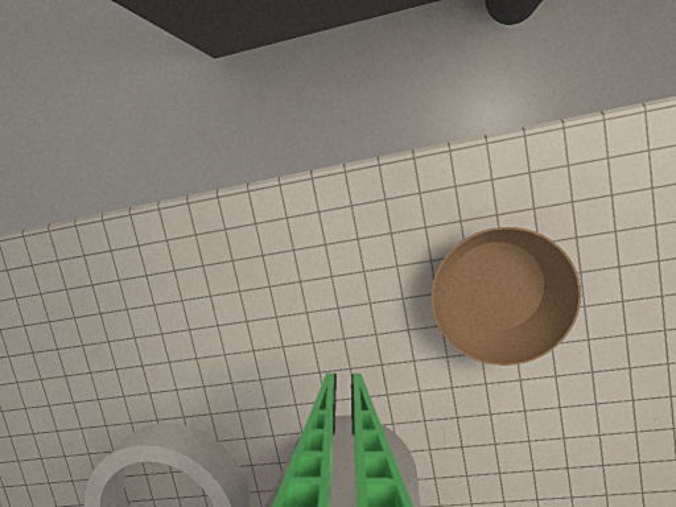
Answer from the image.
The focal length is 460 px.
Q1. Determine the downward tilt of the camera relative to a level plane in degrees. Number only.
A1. 77

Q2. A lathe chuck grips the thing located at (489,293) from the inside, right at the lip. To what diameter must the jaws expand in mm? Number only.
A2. 67

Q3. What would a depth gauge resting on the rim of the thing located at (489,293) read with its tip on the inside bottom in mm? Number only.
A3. 21

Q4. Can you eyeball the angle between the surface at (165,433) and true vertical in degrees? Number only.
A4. 0

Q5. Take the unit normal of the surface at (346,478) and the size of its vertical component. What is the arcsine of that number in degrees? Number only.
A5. 2

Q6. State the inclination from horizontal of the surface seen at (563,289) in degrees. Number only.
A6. 65

